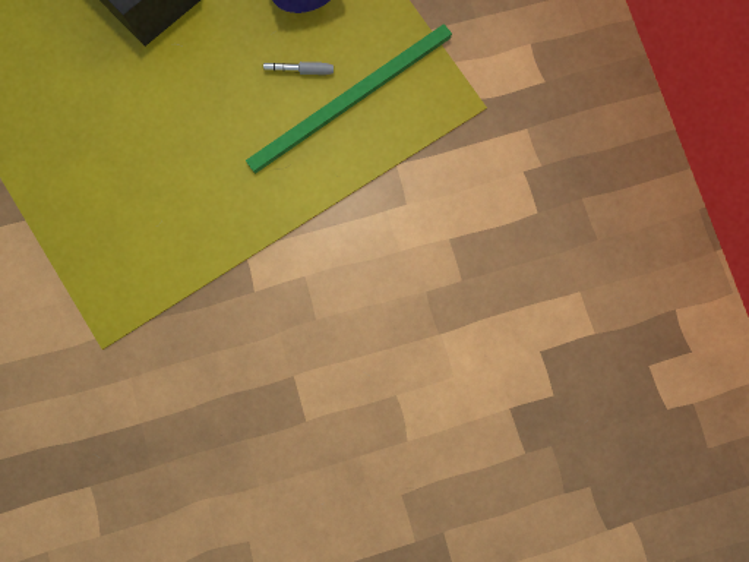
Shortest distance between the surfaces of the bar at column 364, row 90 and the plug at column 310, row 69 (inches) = 0.8
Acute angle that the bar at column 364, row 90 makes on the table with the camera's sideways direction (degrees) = 37
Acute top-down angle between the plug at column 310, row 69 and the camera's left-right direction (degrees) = 1
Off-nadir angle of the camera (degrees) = 8
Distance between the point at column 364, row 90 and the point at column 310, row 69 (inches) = 1.8
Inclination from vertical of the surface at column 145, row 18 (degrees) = 0
